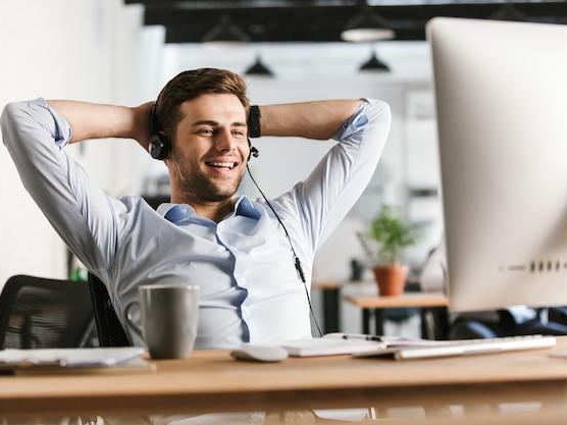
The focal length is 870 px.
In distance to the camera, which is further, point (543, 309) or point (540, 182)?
point (543, 309)

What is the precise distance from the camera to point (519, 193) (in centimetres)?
120

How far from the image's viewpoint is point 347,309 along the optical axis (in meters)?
10.3

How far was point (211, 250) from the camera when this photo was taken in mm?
1785

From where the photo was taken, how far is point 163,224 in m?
1.83

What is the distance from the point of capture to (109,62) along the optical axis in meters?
7.29

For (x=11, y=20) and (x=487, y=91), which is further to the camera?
(x=11, y=20)

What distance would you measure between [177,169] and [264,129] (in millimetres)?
227

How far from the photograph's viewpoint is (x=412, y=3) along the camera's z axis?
9395 mm

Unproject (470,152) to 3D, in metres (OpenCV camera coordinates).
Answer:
(0.25, -0.08, 1.19)

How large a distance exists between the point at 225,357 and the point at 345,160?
93 centimetres

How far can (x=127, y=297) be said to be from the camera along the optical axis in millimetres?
1777

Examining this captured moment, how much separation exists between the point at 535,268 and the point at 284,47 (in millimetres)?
9832

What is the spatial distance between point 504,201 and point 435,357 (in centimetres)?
23

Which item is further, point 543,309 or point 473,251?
point 543,309

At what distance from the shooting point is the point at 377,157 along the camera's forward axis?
219cm

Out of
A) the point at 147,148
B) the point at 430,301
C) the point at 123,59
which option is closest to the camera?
the point at 147,148

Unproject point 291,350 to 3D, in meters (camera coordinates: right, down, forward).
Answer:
(0.01, 0.20, 1.25)

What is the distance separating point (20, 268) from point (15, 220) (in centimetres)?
28

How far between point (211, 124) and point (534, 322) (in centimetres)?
262

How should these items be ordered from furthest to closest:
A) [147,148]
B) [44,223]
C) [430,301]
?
1. [44,223]
2. [430,301]
3. [147,148]

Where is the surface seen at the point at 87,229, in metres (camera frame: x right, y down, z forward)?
(-0.41, 0.04, 1.81)

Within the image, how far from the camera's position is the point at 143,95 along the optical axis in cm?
862
